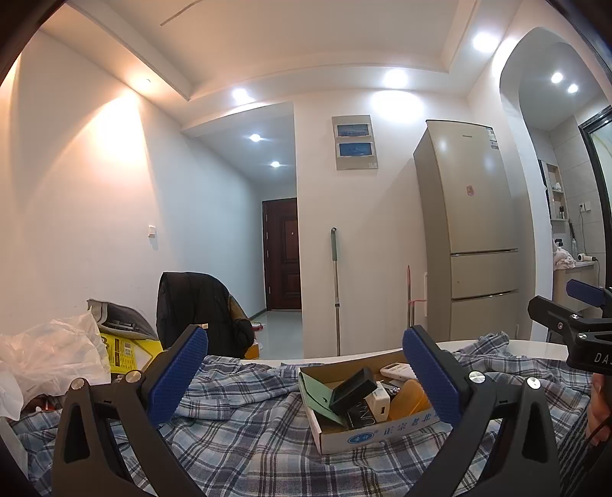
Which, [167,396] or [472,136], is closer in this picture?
[167,396]

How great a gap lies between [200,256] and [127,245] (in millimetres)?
1075

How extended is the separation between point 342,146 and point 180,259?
1.840 m

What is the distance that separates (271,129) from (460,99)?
82.96 inches

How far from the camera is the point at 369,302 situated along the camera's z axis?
63.90 inches

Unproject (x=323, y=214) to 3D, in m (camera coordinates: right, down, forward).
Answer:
(0.133, -0.320, 1.717)

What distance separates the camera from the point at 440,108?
5.058ft

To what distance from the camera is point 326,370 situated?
1.244ft

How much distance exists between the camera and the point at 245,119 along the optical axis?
2.046m

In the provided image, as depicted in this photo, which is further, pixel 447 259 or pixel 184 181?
pixel 184 181

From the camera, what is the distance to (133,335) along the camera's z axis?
0.449 m

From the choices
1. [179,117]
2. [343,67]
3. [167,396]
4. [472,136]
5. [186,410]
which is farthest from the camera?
[179,117]

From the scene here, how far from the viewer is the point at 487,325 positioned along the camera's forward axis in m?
1.026

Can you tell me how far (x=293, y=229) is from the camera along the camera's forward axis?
14.550ft

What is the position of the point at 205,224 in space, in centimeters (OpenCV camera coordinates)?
(-119.5, -39.7, 259.9)

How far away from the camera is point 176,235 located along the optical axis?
2.068 m

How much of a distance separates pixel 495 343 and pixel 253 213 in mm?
4174

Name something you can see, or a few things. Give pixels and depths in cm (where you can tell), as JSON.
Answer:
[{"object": "crumpled plastic bag", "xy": [46, 356]}, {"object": "green flat wallet", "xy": [315, 397], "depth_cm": 27.7}, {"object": "black case", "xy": [354, 390], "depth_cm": 26.9}, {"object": "yellow package", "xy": [122, 353], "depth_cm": 36.8}]
